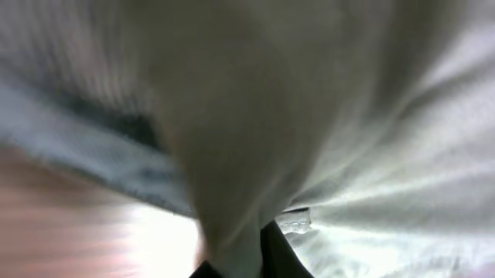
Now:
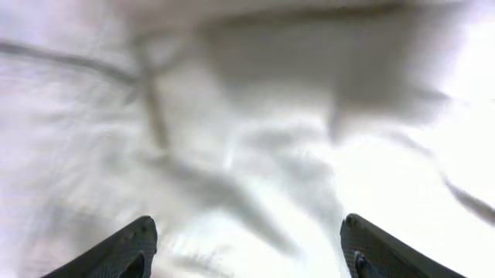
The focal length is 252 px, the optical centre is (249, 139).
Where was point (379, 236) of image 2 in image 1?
on the gripper
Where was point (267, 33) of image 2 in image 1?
out of view
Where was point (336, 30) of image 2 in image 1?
out of view
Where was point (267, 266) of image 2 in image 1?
out of view
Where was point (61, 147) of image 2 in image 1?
out of view
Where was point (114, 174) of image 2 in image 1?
out of view
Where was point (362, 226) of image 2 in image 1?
on the gripper
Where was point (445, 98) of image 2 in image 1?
out of view
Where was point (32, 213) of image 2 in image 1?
out of view
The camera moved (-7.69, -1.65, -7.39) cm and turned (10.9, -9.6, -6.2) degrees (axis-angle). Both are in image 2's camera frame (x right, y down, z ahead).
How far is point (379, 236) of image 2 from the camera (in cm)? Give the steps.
In image 1: it moves with the camera, so can't triangulate
Depth by eye ≈ 7.3 cm
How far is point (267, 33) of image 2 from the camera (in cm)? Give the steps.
In image 1: out of view, so can't triangulate
Depth by eye ≈ 10.8 cm
